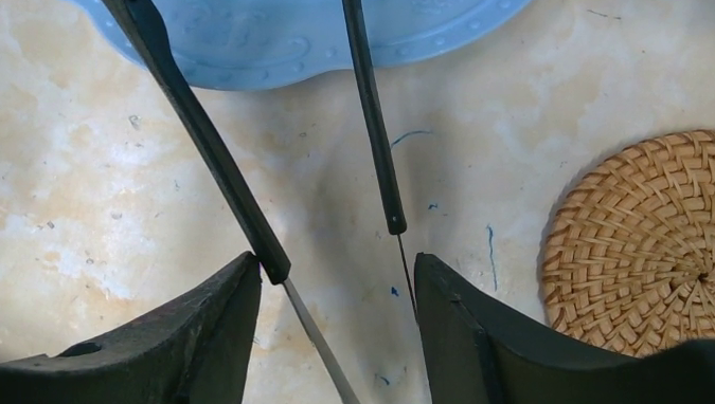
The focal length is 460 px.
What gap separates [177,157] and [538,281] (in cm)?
14.7

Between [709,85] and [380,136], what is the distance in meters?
0.12

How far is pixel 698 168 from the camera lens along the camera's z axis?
0.16m

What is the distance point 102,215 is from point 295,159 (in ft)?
0.27

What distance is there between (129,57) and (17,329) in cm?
12.1

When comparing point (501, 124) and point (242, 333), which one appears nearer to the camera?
point (242, 333)

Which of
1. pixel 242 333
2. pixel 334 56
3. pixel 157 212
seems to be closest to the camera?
pixel 242 333

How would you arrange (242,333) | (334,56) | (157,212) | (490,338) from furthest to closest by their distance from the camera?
(157,212), (334,56), (242,333), (490,338)

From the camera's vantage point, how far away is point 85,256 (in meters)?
0.18

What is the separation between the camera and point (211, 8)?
17.1 cm

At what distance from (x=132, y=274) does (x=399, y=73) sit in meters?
0.13

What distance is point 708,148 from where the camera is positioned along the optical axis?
0.16 m

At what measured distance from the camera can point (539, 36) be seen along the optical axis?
0.564 ft

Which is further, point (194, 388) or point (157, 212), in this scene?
point (157, 212)

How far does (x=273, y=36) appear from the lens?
167 mm

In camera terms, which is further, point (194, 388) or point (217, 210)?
point (217, 210)

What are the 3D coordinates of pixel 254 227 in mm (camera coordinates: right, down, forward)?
(-32, 8, 142)

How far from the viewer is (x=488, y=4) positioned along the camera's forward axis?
0.506 feet

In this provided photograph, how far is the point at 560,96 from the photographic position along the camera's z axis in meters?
0.17

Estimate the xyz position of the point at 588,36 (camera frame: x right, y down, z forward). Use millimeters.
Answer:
(87, -62, 171)

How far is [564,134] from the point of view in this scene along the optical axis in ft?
0.56

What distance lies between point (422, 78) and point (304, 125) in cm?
4.8

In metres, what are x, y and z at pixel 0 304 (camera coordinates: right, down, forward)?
(-0.146, 0.042, 0.184)
